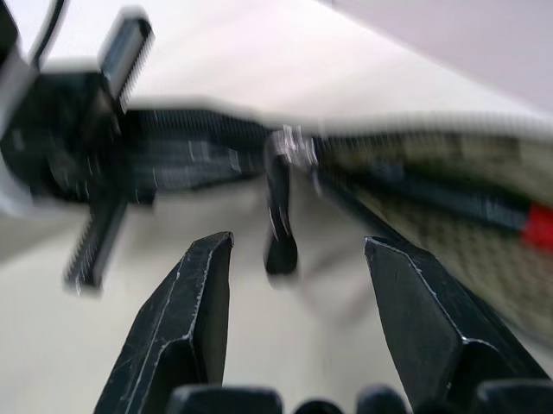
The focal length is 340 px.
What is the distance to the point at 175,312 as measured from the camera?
0.062 meters

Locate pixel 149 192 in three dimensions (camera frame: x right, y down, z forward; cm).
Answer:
(-5.1, -0.6, 14.1)

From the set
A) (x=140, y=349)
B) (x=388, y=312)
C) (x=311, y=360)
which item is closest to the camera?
(x=140, y=349)

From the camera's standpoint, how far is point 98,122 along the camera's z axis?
132 mm

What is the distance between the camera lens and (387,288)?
0.286 feet

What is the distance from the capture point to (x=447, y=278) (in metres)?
0.071

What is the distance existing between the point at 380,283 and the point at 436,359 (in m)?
0.029

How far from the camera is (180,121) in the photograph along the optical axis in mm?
141

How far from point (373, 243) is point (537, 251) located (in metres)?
0.124

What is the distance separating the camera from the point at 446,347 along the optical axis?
0.201 feet

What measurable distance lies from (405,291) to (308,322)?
75 mm

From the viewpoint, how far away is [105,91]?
132 mm

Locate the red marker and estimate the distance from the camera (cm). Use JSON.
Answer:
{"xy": [484, 212], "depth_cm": 16.5}

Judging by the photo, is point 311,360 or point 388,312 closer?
point 388,312

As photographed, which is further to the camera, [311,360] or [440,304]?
[311,360]

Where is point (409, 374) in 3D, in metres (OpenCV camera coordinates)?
(0.030, 0.037, 0.074)

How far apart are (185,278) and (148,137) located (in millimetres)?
91

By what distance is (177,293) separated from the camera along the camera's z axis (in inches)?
2.61
